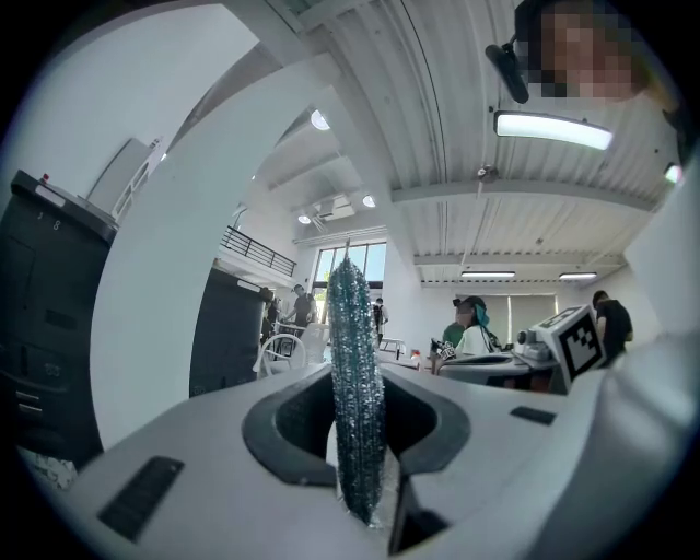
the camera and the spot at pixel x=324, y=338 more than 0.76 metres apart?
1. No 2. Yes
2. Yes
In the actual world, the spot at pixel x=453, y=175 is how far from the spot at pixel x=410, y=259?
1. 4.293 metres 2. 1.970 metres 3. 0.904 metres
2. 1.970 metres
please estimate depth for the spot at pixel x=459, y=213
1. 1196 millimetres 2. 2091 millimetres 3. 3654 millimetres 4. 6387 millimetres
2. 2091 millimetres
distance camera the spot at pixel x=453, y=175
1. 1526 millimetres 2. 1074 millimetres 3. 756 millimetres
1. 1526 millimetres
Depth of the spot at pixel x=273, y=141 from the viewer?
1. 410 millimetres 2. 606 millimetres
1. 410 millimetres
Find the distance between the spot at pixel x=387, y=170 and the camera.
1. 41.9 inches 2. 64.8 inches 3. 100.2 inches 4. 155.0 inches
2. 64.8 inches
